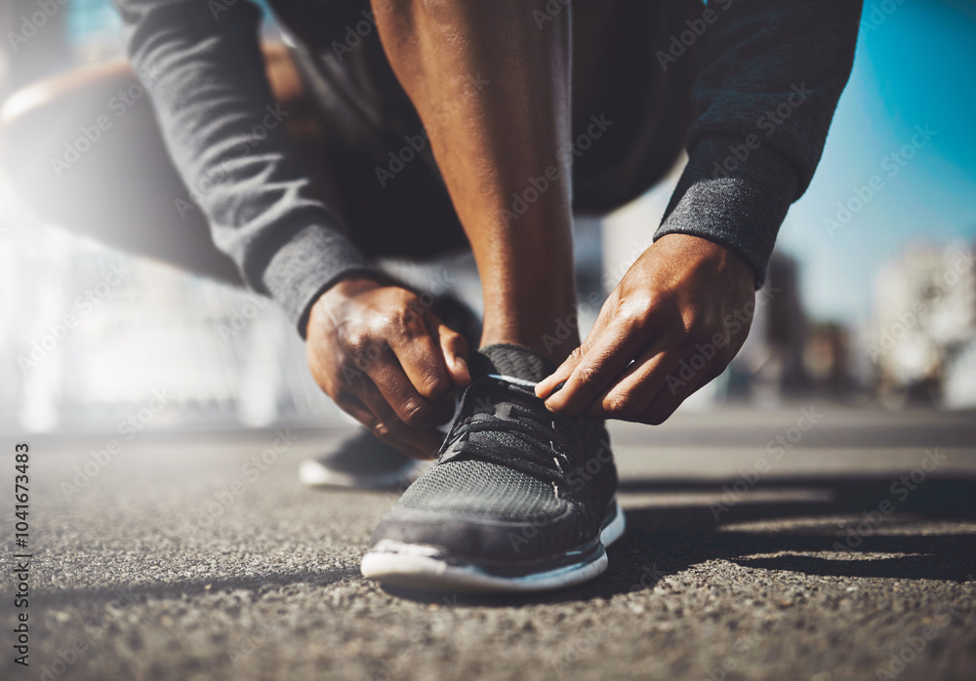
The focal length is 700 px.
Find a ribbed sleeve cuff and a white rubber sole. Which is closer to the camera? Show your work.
Ribbed sleeve cuff: pixel (734, 197), depth ≈ 39.5 cm
White rubber sole: pixel (474, 577), depth ≈ 32.1 cm
Compare the depths: 32.1 < 39.5
Closer: white rubber sole
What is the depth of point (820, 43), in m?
0.432
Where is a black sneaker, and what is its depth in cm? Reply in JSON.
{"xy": [505, 493], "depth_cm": 36.2}
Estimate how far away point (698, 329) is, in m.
0.354
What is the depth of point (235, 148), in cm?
50.3
